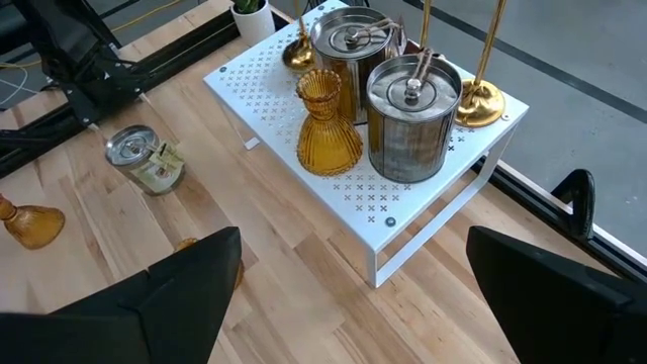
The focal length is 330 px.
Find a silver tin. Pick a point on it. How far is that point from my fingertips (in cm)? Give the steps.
Where the fingertips would meet: at (360, 238), depth ~ 10.9 cm
Silver tin: at (409, 125), depth ~ 24.8 cm
Ahead = object depth - fingertip depth = 24.8 - 10.9 = 13.9 cm
Right of the fingertips ~ 5.1 cm
Down from the fingertips ~ -6.1 cm
Straight-line distance = sqrt(ahead**2 + right**2 + down**2) = sqrt(13.9**2 + 5.1**2 + (-6.1)**2) = 16.0 cm
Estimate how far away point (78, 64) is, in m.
0.542
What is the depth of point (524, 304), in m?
0.082
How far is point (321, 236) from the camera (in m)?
0.465
